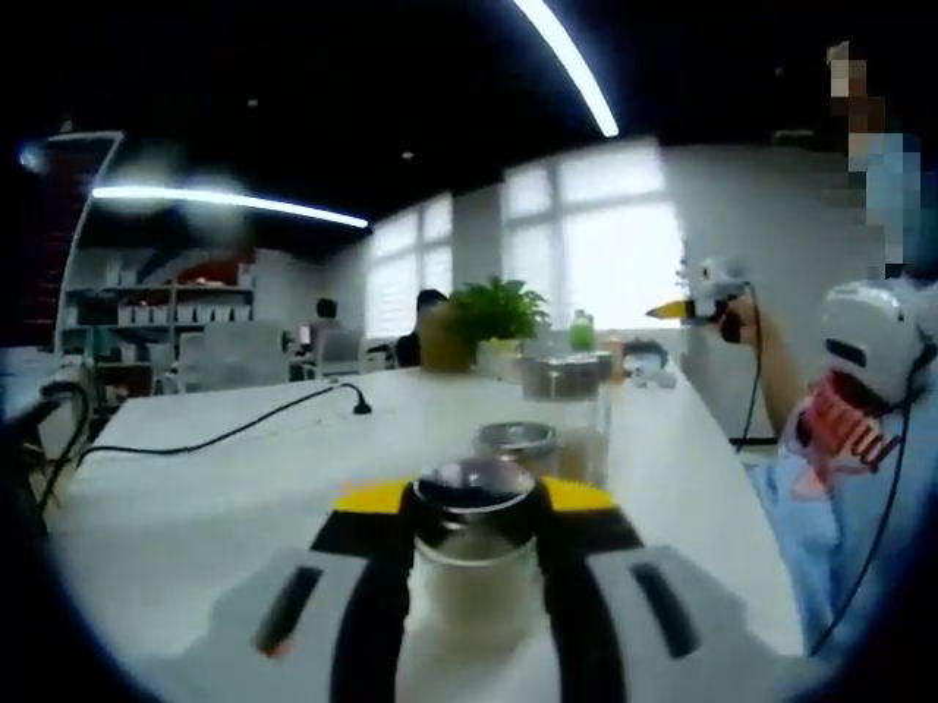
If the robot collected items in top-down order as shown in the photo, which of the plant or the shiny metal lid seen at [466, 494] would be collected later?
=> the shiny metal lid
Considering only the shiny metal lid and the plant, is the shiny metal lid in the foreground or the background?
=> the foreground
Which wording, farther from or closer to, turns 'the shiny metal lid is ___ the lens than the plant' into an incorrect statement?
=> farther from
